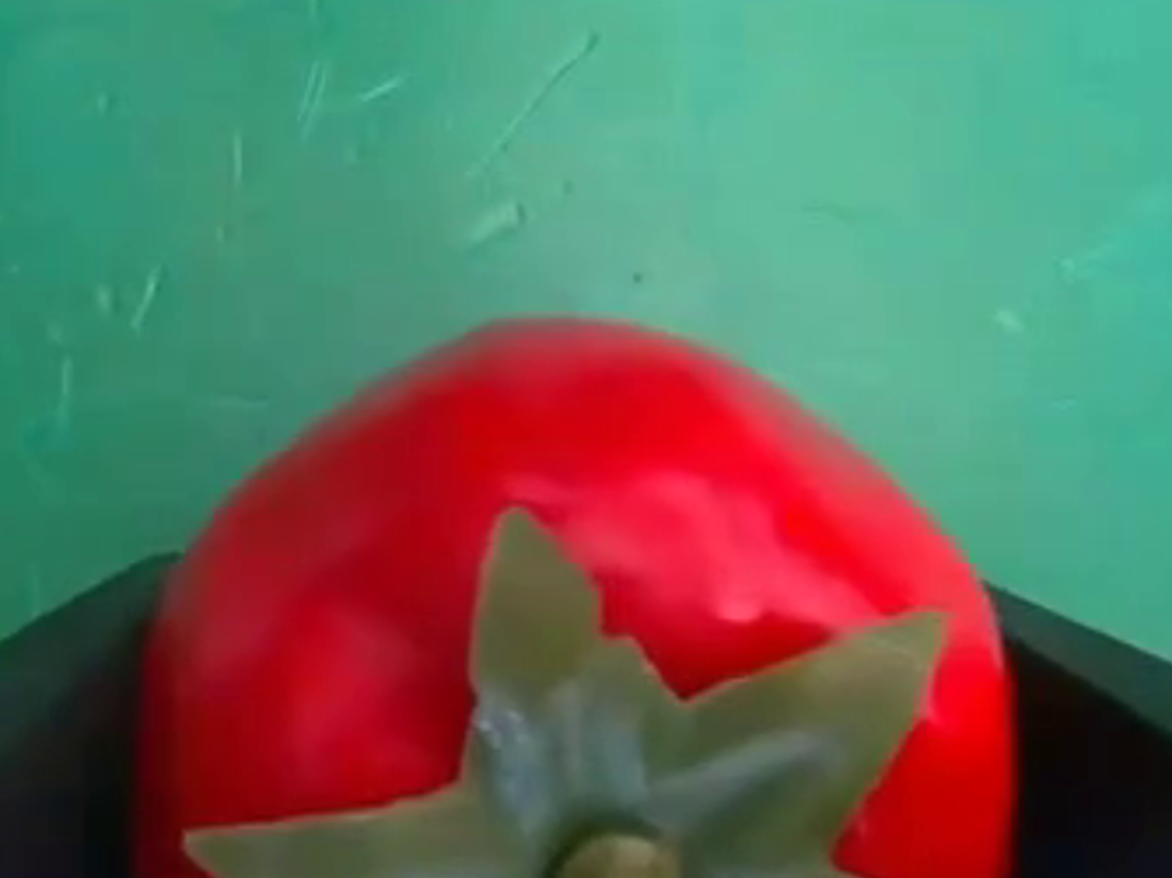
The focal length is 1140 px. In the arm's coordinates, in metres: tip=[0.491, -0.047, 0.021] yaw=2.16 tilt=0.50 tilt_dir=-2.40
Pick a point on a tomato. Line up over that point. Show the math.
Tomato: pixel (739, 529)
Spot straight below the gripper: (575, 608)
Error right in the image ~ 0.010 m
Error up in the image ~ 0.006 m
Image right, in the arm's axes = (cos(yaw), sin(yaw)) = (cos(2.16), sin(2.16)) = (-0.556, 0.831)
Image up, in the arm's axes = (-sin(yaw), cos(yaw)) = (-0.831, -0.556)
Move = error right * image right + error up * image up = 0.010 * (-0.556, 0.831) + 0.006 * (-0.831, -0.556) = (-0.011, 0.005) m
Target = tip + move = (0.491, -0.047) + (-0.011, 0.005) = (0.480, -0.042) m
Distance to move = sqrt((-0.011)**2 + 0.005**2) = 0.012 m
Lined up to begin with (within 0.02 m)? 0.012 < 0.02, so yes
